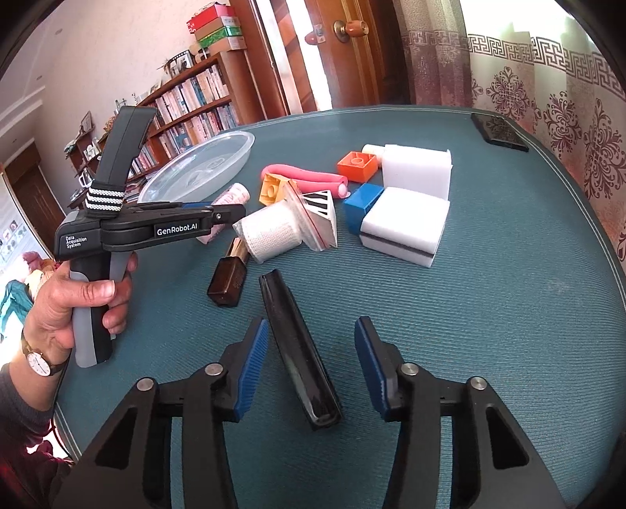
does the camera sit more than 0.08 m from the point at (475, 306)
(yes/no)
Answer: Yes
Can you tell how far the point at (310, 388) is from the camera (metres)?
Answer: 0.101
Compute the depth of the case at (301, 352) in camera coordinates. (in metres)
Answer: 0.113
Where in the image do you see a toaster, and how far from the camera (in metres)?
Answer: Not in this picture
